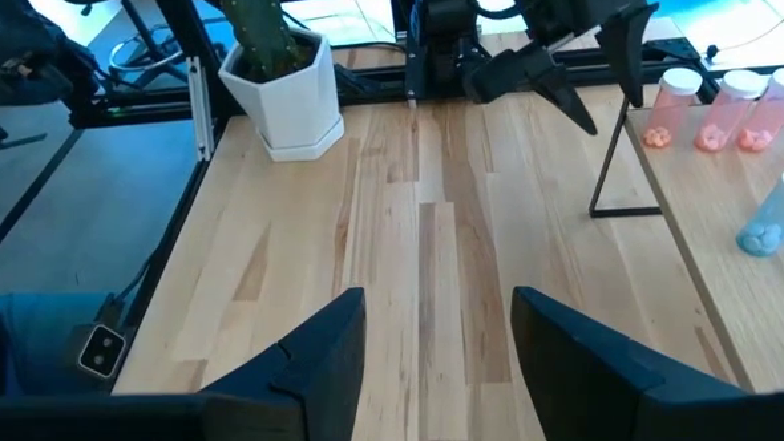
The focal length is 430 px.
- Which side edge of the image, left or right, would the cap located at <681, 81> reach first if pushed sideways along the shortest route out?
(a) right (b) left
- (a)
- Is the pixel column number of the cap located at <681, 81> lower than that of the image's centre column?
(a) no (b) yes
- (a)
